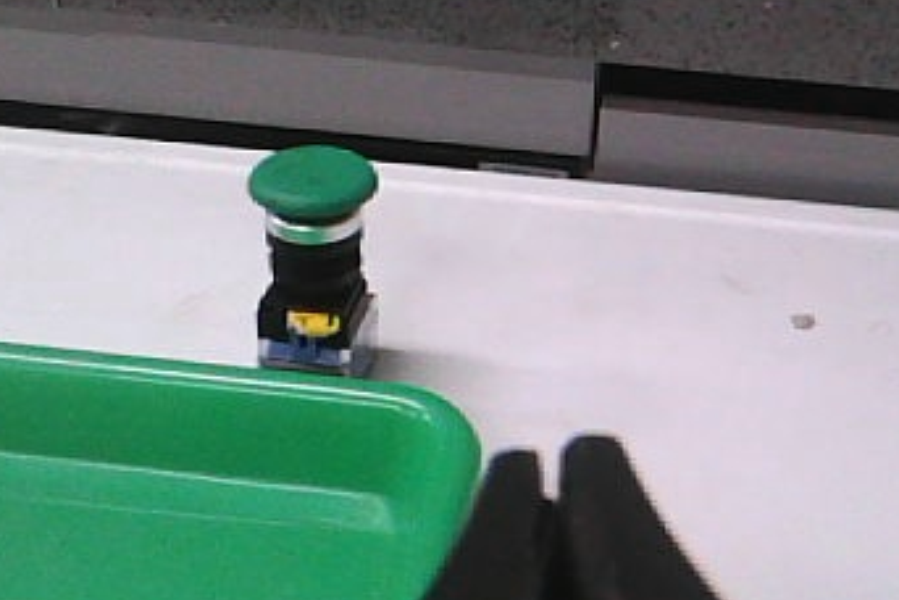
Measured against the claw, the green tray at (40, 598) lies left.
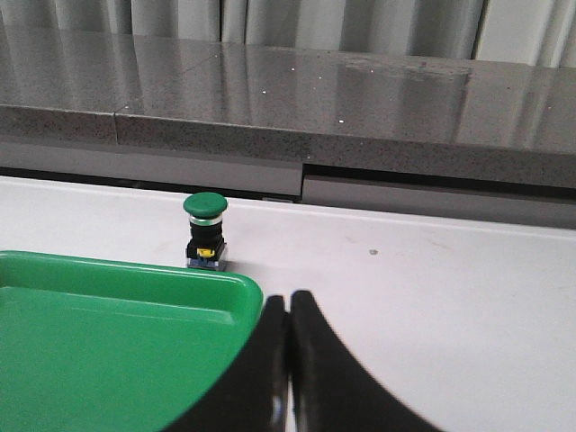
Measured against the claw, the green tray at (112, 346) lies left.
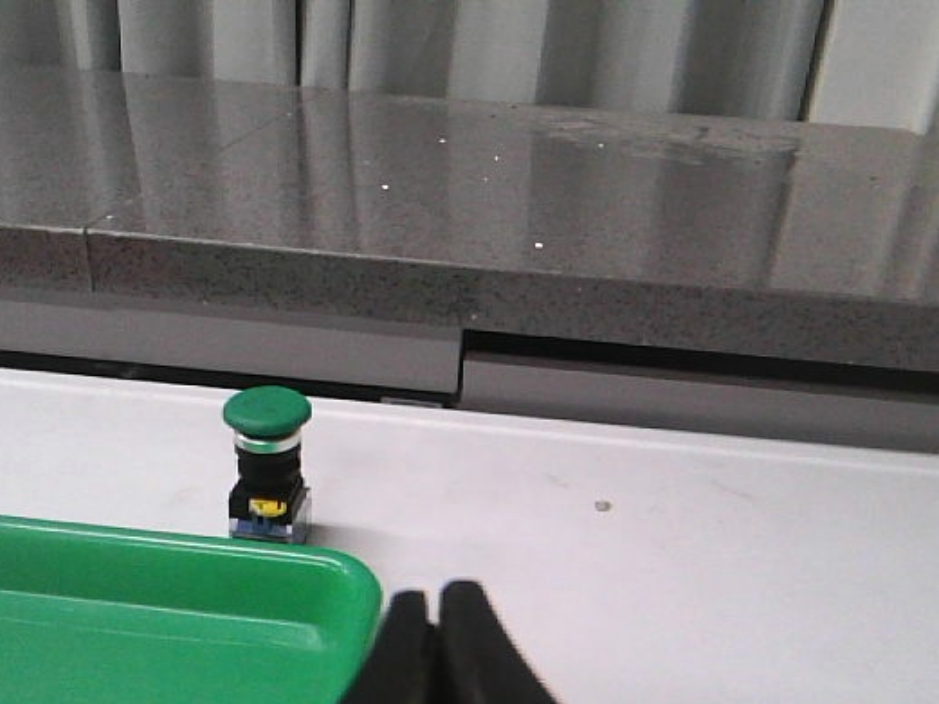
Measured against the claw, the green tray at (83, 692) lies left.
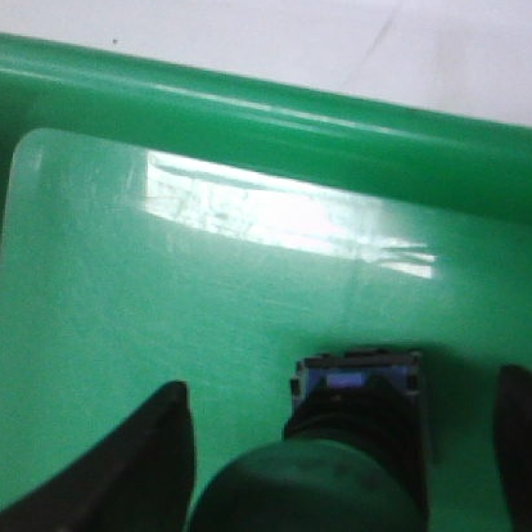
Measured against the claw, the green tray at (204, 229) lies left.
